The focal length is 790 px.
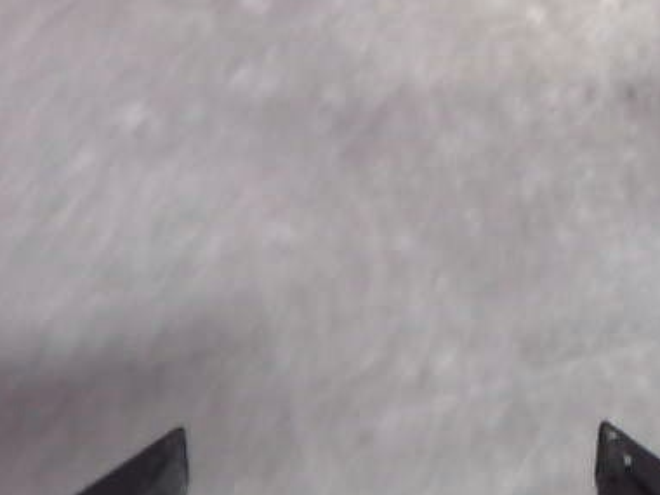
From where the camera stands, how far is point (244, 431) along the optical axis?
9.42 inches

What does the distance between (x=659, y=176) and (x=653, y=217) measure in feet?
0.07

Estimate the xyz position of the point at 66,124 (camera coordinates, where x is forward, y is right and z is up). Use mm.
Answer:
(254, -81, 38)

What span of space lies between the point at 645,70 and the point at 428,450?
21.2 centimetres

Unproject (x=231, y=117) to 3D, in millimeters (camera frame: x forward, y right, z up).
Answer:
(275, -33, 45)

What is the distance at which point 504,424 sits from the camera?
26.9cm

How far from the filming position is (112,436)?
22.7cm

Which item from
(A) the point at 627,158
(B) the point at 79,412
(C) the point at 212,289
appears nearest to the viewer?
(B) the point at 79,412

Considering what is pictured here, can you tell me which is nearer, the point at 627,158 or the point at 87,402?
the point at 87,402

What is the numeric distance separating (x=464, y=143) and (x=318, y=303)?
0.305ft

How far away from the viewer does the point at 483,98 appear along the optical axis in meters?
0.32

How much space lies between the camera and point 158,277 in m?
0.25

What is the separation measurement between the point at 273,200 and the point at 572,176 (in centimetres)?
13.0

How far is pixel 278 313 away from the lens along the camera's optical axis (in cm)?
25.6

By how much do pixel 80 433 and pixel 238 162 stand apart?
100 mm

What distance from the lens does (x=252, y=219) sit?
0.26 meters

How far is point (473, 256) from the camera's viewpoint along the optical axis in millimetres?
289

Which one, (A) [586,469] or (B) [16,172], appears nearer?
(B) [16,172]

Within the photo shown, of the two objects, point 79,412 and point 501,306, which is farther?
point 501,306

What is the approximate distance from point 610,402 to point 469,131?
0.385 feet

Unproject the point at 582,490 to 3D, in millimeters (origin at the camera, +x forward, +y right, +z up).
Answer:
(271, 89, -86)

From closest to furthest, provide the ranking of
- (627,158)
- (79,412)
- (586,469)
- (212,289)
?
(79,412)
(212,289)
(586,469)
(627,158)

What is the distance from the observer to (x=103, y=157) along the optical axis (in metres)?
0.26
